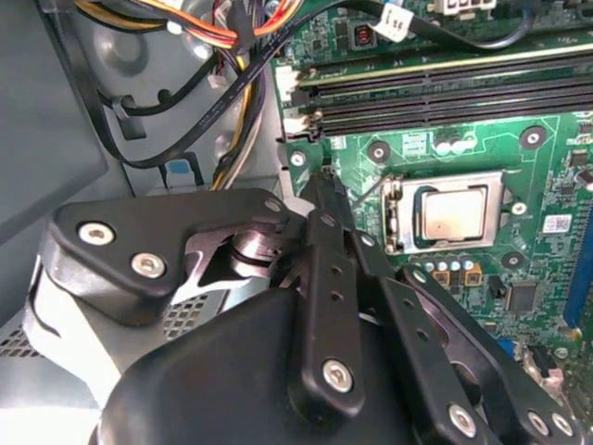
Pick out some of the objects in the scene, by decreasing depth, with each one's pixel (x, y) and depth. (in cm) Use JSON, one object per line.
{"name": "silver CPU processor", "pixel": [448, 212], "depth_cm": 20.1}
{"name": "green motherboard", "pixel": [470, 170], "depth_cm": 19.4}
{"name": "black cable", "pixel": [204, 69], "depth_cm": 19.2}
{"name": "black cable", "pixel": [418, 26], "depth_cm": 14.8}
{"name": "multicolored wire bundle", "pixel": [219, 37], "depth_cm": 13.9}
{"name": "black cable", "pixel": [69, 49], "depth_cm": 13.1}

